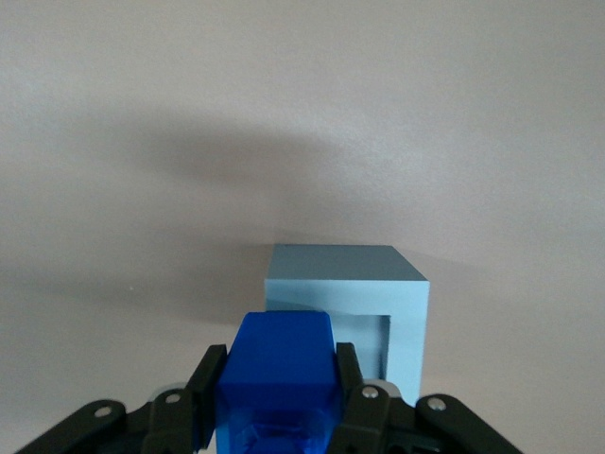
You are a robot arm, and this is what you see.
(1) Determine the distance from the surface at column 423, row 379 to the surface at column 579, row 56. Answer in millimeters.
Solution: 266 mm
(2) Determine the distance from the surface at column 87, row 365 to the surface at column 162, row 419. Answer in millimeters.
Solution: 240 mm
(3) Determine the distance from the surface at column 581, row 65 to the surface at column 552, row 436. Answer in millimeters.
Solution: 298 mm
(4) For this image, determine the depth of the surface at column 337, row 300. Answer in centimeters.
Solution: 19.7 cm
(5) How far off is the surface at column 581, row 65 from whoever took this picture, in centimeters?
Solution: 25.4 cm
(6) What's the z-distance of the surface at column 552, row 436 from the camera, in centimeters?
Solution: 30.9 cm
